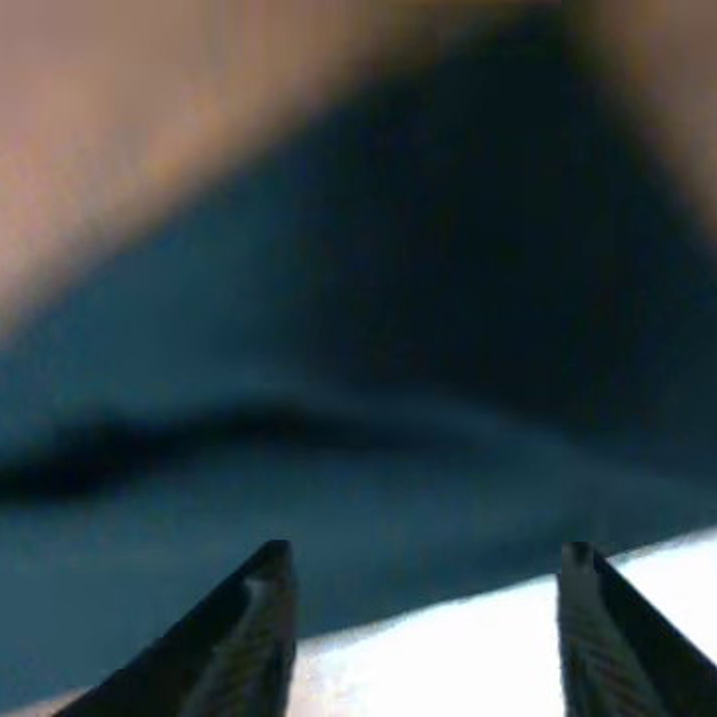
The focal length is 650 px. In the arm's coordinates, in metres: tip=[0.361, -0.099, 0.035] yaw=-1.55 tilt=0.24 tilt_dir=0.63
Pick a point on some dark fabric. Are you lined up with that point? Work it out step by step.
Dark fabric: pixel (415, 367)
Where the gripper would land: (460, 464)
Gap right in the image ≈ -0.010 m
Gap up in the image ≈ 0.022 m
Image right, in the arm's axes = (cos(yaw), sin(yaw)) = (cos(-1.55), sin(-1.55)) = (0.021, -1.000)
Image up, in the arm's axes = (-sin(yaw), cos(yaw)) = (1.000, 0.021)
Move = gap right · image right + gap up · image up = -0.010 · (0.021, -1.000) + 0.022 · (1.000, 0.021) = (0.022, 0.010) m
Goal = tip + move = (0.361, -0.099) + (0.022, 0.010) = (0.383, -0.089) m
Length of the move = √(0.022² + 0.010²) = 0.024 m
Lined up (within 0.02 m)? 0.024 ≥ 0.02, so no
